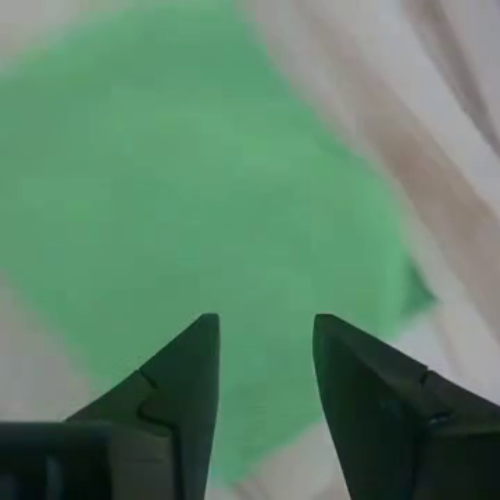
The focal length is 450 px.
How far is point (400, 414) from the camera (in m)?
0.065
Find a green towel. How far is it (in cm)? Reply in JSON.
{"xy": [140, 175], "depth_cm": 21.7}
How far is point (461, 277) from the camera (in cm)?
21.9
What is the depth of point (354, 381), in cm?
8.1
